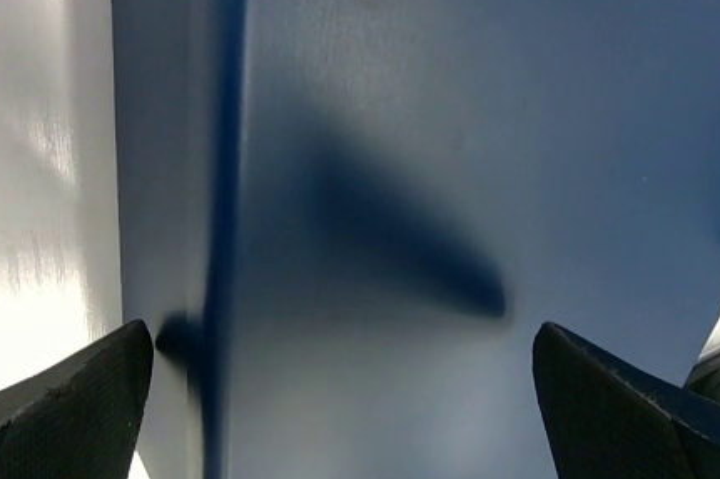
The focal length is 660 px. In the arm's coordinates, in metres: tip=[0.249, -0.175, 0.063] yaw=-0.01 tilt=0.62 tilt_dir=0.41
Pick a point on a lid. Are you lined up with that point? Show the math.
Lid: at (490, 191)
Where the gripper would land if lowered vertically: (341, 340)
Offset right in the picture ≈ 0.025 m
Offset up in the picture ≈ 0.038 m
Picture right, in the arm's axes = (cos(yaw), sin(yaw)) = (cos(-0.01), sin(-0.01)) = (1.000, -0.010)
Picture up, in the arm's axes = (-sin(yaw), cos(yaw)) = (0.010, 1.000)
Move = offset right · picture right + offset up · picture up = 0.025 · (1.000, -0.010) + 0.038 · (0.010, 1.000) = (0.025, 0.038) m
Goal = tip + move = (0.249, -0.175) + (0.025, 0.038) = (0.274, -0.137) m
Length of the move = √(0.025² + 0.038²) = 0.045 m
Lined up (within 0.02 m)? 0.045 ≥ 0.02, so no
